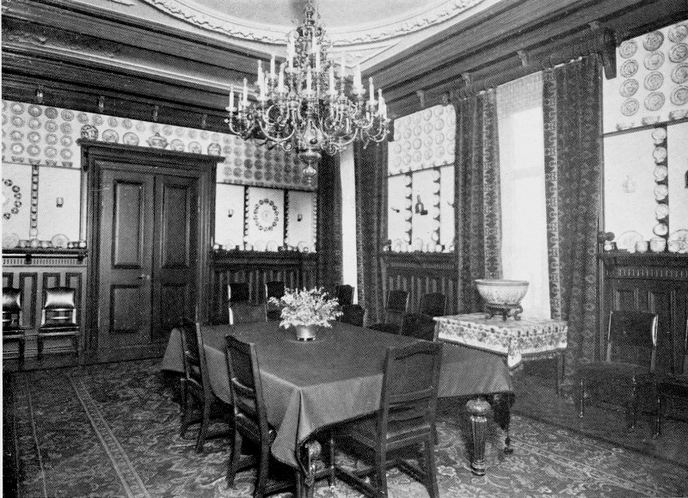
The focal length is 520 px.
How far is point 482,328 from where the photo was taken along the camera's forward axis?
15.9 feet

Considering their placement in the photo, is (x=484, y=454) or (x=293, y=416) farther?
(x=484, y=454)

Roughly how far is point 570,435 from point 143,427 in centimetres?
354

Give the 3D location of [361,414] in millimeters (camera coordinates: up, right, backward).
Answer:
(-925, 99, -2924)

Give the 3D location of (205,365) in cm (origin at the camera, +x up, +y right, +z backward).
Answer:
(-84, -100, -379)

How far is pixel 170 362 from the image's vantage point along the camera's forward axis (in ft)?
14.6

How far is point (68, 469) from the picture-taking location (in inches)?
140

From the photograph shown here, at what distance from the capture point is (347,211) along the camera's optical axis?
8.91 metres

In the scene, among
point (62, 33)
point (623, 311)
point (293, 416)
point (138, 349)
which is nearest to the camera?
point (293, 416)

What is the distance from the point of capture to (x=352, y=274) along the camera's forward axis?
8.90 metres

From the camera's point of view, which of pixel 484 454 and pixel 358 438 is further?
pixel 484 454

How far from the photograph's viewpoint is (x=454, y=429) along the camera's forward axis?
14.3 feet

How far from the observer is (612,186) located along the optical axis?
514 cm

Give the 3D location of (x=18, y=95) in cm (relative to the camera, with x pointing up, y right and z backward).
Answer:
(207, -439, -703)

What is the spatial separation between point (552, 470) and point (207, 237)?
6.23 metres

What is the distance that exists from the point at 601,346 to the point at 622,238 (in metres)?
1.07

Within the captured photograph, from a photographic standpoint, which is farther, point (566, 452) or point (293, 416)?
point (566, 452)

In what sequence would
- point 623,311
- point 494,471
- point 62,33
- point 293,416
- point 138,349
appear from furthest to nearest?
point 138,349, point 62,33, point 623,311, point 494,471, point 293,416

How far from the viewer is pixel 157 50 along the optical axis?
21.4 ft

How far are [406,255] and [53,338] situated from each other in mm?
4831

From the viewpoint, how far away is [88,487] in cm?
332

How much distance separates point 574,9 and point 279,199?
5.56 m

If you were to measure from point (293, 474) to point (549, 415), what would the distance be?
2594 mm
